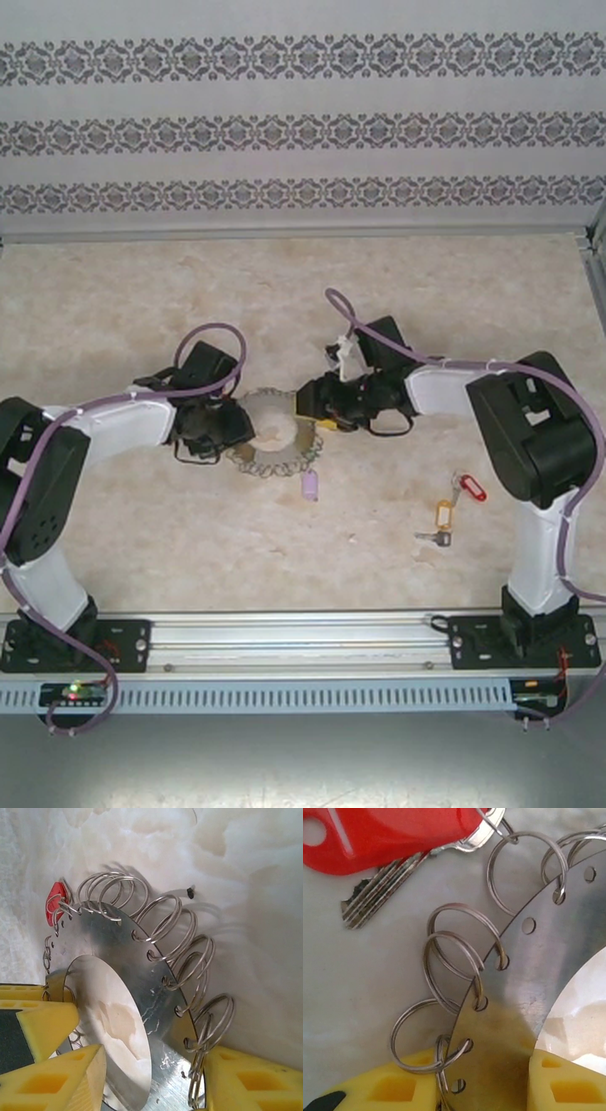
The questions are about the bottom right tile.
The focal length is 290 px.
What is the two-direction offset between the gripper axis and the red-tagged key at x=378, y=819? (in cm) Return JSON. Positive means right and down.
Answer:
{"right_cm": -2.5, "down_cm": -7.1}
